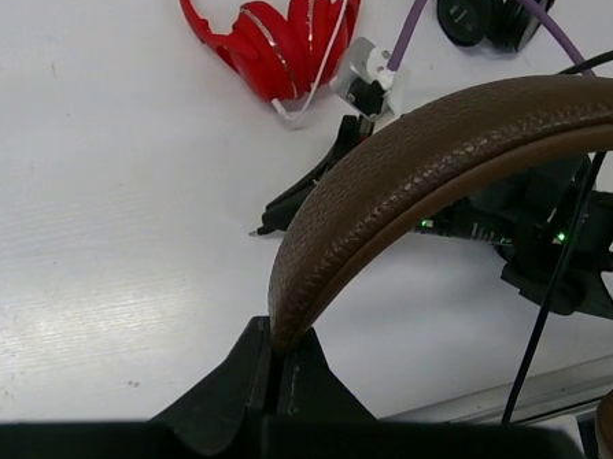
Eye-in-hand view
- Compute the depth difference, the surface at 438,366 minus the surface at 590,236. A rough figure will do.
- 17 centimetres
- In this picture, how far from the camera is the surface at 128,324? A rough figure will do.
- 47 centimetres
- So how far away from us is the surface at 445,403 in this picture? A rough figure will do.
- 51 centimetres
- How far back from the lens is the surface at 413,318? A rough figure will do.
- 53 centimetres
